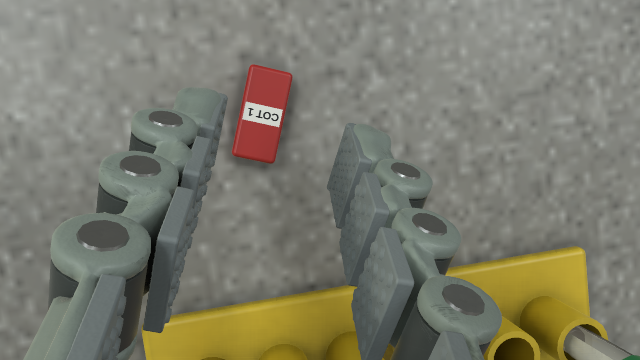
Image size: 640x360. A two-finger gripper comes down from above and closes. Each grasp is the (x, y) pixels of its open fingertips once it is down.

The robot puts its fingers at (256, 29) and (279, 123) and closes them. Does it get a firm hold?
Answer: No

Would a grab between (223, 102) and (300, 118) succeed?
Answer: Yes

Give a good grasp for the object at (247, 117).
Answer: [[211, 103], [308, 124]]

